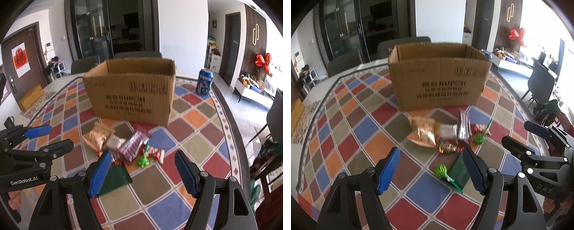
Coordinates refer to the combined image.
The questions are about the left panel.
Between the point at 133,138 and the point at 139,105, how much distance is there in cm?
8.0

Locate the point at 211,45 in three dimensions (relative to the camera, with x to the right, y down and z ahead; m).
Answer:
(2.216, -2.498, 2.337)

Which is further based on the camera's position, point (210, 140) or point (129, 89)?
point (210, 140)

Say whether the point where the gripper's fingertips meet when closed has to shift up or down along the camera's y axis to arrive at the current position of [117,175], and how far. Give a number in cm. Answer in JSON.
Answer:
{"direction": "down", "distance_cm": 7.4}

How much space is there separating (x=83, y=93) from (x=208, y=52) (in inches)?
148.74

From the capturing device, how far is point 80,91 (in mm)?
508

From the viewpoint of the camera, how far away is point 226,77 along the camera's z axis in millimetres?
2178

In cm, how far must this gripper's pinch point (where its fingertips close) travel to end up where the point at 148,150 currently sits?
10.6

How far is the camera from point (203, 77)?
352mm

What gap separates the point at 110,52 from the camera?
137.0 centimetres

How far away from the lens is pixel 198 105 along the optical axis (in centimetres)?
36.1

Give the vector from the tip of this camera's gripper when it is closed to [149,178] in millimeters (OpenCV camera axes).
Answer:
(13, 81, 76)

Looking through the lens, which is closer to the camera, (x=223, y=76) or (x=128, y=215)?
(x=128, y=215)

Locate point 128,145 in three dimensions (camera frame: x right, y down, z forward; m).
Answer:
(-0.033, 0.053, 0.238)

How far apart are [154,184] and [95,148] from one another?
157 mm

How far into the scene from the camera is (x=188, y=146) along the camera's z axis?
252mm

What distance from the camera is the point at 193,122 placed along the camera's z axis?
30.6cm

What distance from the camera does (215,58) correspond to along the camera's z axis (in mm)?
2306

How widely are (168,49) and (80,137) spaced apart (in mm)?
1340

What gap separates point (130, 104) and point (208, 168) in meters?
0.24

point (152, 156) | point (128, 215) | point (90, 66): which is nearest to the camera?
point (128, 215)

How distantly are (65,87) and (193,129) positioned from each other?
79.3 centimetres

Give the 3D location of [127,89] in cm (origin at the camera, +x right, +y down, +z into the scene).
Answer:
(-3.4, -7.2, 23.5)

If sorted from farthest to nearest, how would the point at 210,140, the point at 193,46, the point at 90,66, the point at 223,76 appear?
1. the point at 223,76
2. the point at 193,46
3. the point at 90,66
4. the point at 210,140

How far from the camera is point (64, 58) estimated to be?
4.664 ft

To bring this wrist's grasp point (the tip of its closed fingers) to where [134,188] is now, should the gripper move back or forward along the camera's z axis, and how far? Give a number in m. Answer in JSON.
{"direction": "forward", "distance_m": 0.062}

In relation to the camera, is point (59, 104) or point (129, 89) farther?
point (59, 104)
